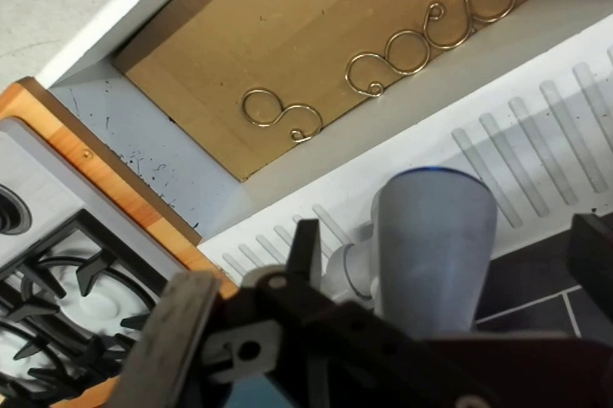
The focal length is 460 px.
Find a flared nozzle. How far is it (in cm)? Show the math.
Pixel: (432, 246)
Edge pixels: (375, 254), (492, 250)
Apparent size = √((492 − 375)² + (254 − 250)²) = 117 px
Actual size ≈ 6.4 cm
Depth = focal length × actual size ÷ apparent size = 460 × 6.4 ÷ 117 = 25.2 cm
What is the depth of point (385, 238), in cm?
25.2
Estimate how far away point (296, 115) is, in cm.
39.4
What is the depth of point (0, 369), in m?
0.436
